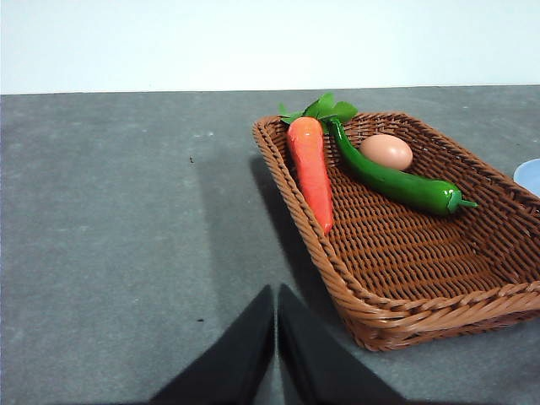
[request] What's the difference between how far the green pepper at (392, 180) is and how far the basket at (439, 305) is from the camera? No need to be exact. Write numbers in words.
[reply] One hundred seventy-seven millimetres.
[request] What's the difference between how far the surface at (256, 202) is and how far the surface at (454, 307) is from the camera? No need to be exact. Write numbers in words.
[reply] One hundred ninety-five millimetres.
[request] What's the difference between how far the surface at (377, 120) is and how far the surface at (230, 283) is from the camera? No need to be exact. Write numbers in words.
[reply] One hundred sixty millimetres.
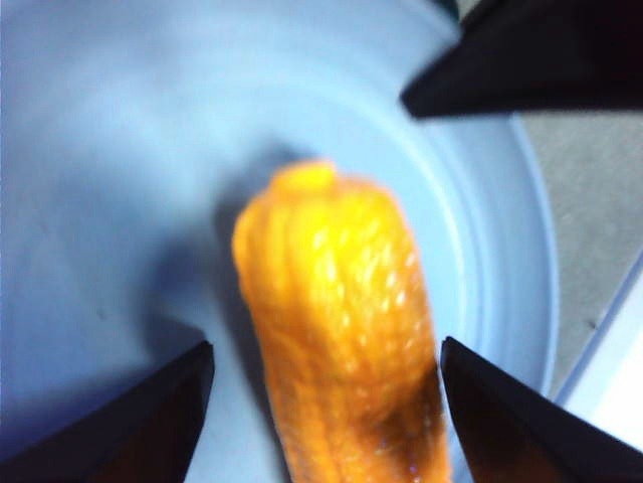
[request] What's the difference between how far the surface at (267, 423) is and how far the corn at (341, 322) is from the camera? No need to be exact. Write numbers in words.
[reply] Forty-eight millimetres.
